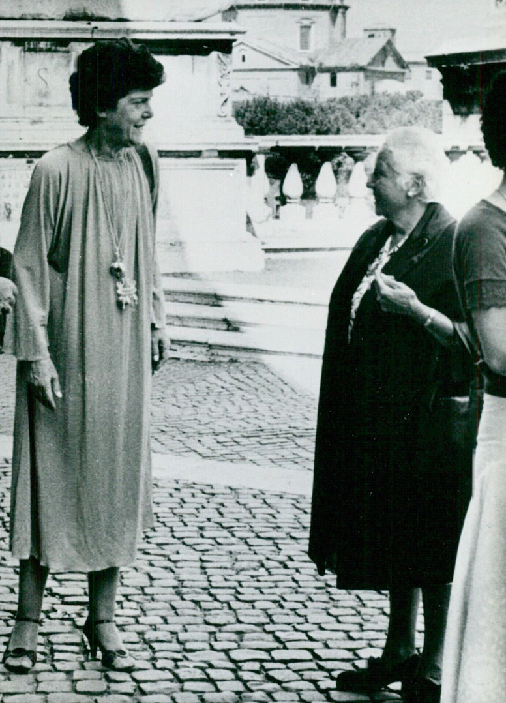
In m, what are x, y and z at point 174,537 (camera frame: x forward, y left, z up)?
(8.42, 0.31, -0.74)

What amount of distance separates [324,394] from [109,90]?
1.13 m

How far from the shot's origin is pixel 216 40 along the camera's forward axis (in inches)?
286

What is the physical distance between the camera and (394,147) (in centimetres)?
602

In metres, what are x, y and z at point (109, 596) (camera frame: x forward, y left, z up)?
(6.71, 0.45, -0.77)

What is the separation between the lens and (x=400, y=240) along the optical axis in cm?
620

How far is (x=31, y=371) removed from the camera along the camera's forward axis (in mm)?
6372

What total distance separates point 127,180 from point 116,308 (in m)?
0.39

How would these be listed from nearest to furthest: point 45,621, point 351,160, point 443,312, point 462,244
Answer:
point 462,244, point 443,312, point 45,621, point 351,160

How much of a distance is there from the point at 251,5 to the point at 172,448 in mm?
3705

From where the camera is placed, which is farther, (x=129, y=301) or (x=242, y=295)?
(x=242, y=295)

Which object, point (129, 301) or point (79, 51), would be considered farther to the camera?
point (79, 51)

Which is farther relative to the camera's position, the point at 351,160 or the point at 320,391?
the point at 351,160

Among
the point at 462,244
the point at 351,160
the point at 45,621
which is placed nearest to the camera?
the point at 462,244

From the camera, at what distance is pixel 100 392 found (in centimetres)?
653

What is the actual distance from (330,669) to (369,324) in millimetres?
1104

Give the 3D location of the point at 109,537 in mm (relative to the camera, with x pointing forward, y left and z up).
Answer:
(6628, 445, -577)

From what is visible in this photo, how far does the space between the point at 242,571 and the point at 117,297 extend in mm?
1718

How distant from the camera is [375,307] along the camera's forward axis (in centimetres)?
623

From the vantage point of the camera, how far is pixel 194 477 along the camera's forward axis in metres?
9.59

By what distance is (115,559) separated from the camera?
6.64m

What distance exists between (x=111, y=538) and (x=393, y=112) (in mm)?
1709

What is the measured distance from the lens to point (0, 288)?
6221 mm
